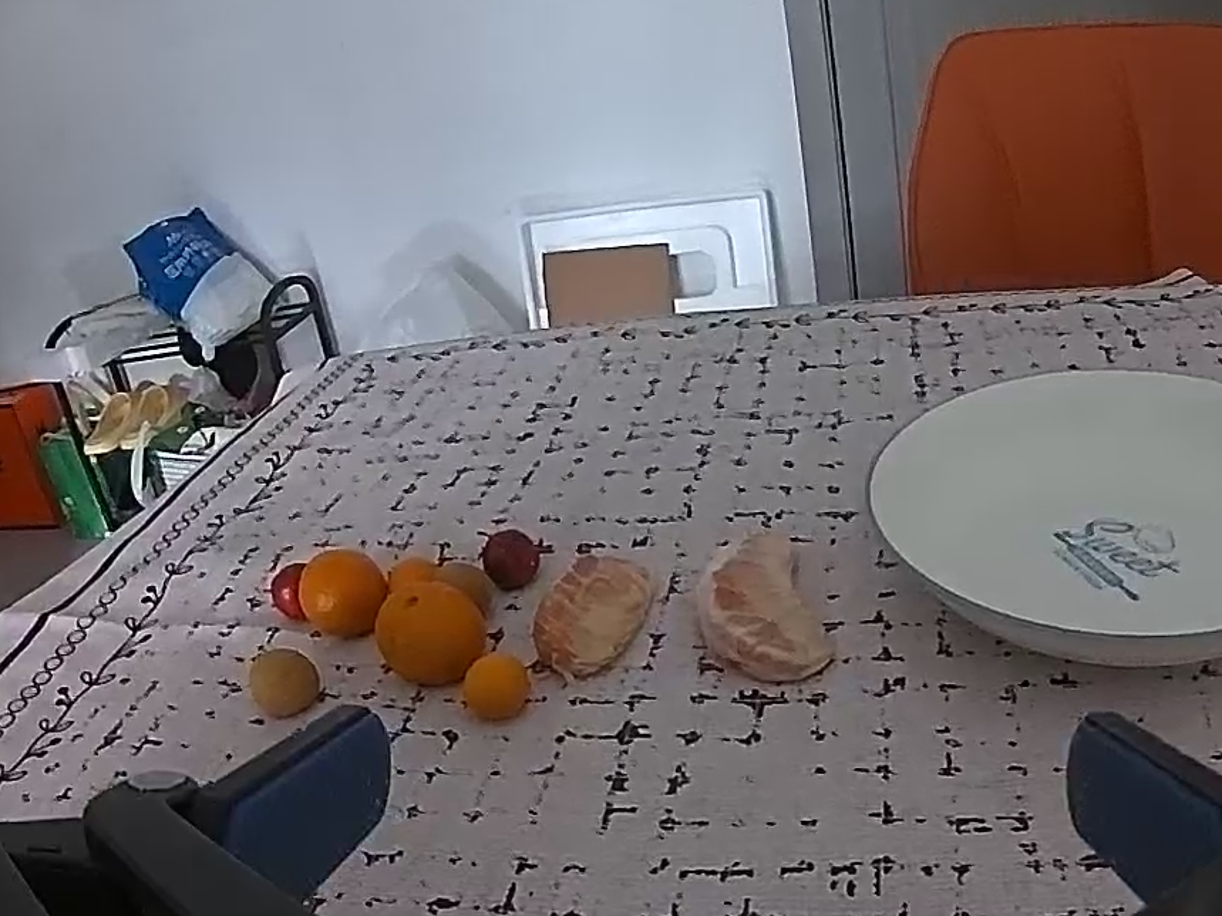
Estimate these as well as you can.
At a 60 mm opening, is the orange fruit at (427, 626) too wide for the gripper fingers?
No
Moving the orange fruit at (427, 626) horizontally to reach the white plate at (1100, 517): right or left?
Right
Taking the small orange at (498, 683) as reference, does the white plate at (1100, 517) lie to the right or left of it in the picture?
Right
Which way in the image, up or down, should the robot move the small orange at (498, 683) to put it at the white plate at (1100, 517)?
Up
